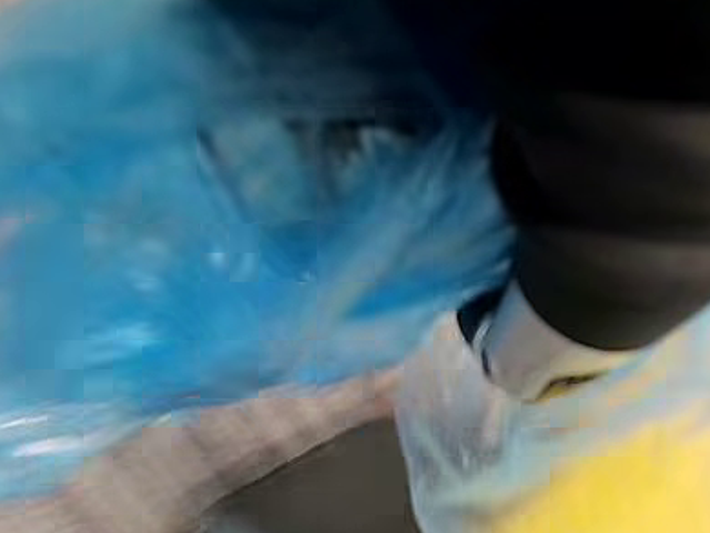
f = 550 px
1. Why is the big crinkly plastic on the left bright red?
It's actually blue.
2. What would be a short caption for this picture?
Blurry close-up of colorful plastic
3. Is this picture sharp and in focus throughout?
No, much of it is blurry.
4. Range to the bag near 124,277 in meters?
The bag near 124,277 has a depth from the camera of 0.098 meters.
